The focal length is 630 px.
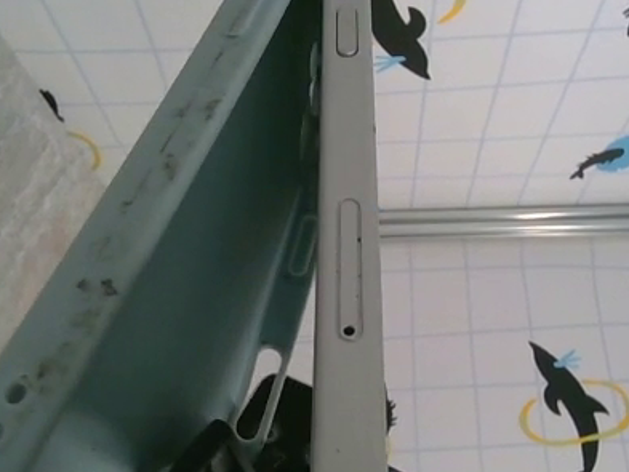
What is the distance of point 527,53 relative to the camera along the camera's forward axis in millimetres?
598

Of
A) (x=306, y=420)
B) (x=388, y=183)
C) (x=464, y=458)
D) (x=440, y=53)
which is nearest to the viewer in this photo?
(x=306, y=420)

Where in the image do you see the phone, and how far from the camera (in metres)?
[344,274], 0.082 metres

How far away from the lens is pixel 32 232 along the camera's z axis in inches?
22.94

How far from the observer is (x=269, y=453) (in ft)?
0.661

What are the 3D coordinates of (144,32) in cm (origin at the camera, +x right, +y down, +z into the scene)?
(-15.2, -18.1, 58.3)

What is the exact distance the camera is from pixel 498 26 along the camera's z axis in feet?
1.871

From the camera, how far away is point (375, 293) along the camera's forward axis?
0.267 ft

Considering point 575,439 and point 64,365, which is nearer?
point 64,365

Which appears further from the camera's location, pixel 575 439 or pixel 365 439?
pixel 575 439

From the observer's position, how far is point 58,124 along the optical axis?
647 mm

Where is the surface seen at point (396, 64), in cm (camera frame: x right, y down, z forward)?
(7.8, -16.3, 61.3)

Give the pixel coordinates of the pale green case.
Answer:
(162, 320)

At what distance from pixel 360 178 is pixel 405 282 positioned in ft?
2.456

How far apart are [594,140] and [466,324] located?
0.875 ft

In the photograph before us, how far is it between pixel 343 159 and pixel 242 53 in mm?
22

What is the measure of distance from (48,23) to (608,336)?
71.0cm

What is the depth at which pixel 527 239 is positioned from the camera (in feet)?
2.753

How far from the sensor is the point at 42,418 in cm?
6.8
